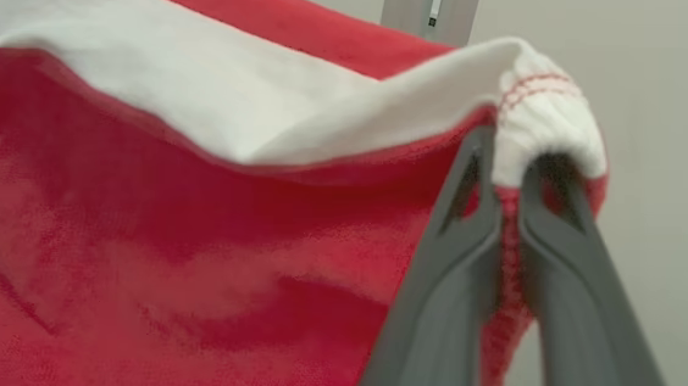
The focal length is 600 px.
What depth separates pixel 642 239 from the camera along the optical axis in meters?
0.463

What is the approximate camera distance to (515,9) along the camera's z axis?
0.441m

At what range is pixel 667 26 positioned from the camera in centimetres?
39.1

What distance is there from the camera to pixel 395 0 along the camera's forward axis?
48.7 cm

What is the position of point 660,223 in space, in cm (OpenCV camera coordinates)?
(25.1, 2.9, 45.0)

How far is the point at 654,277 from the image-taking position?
0.469m

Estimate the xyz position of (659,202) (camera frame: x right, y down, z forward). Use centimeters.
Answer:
(24.8, 1.2, 44.5)

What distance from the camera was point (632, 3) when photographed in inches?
15.64

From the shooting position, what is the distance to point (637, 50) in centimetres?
40.8

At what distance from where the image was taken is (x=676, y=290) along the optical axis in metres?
0.466

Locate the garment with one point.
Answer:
[110,242]
